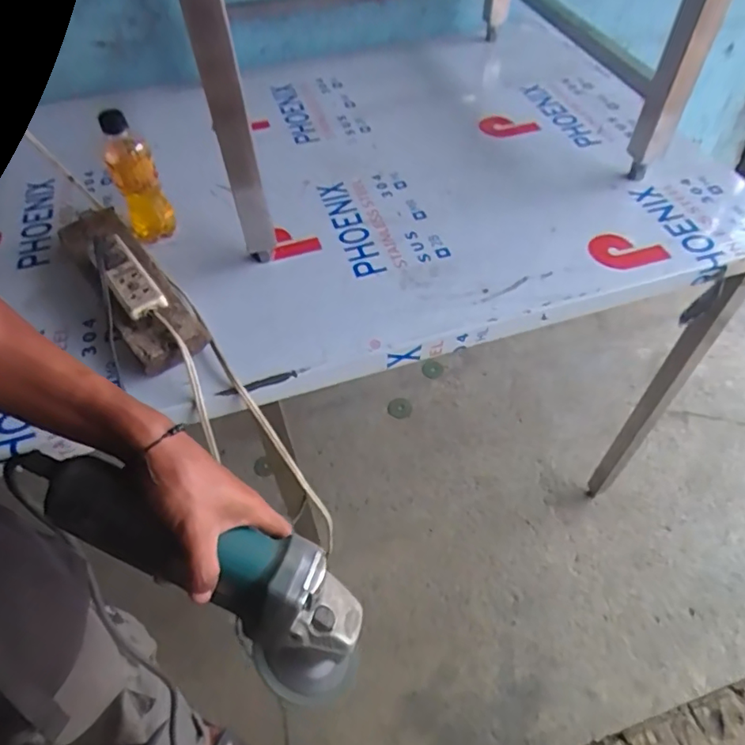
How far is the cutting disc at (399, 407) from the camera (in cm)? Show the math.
Edge pixels: (387, 408), (412, 408)
Actual size ≈ 7.5 cm
Size in the image = 412 − 387 = 25 px
Focal length ≈ 550 px
Depth = focal length × actual size / size in the image = 550 × 7.5 / 25 = 165.0 cm
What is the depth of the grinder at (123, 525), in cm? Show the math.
Edge pixels: (31, 452), (341, 685)
Actual size ≈ 30.6 cm
Size in the image = √((341 − 31)² + (685 − 452)²) = 388 px
Depth = focal length × actual size / size in the image = 550 × 30.6 / 388 = 43.4 cm
